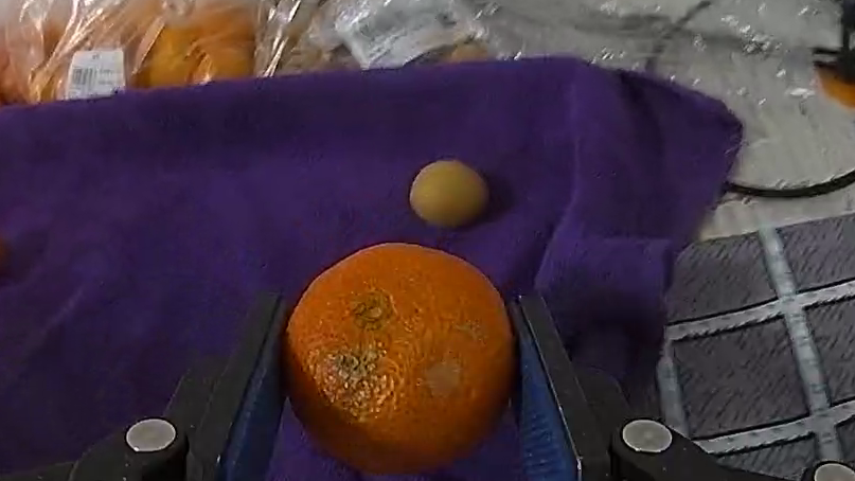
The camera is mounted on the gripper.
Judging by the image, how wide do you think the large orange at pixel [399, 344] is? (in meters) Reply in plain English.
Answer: To fit around the large orange at pixel [399, 344], the fingers should spread 0.036 m.
